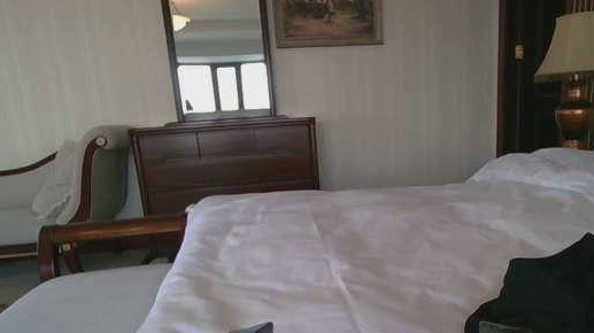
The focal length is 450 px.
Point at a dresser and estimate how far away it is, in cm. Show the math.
Position in the image: (187, 163)
Endpoints: (138, 172), (316, 153)
Size in the image = √((316 − 138)² + (172 − 153)²) = 179 px
True size ≈ 111.4 cm
Distance = focal length × true size ÷ size in the image = 450 × 111.4 ÷ 179 = 280.1 cm
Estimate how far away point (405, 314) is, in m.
0.572
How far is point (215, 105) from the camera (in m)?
3.230
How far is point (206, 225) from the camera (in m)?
1.184
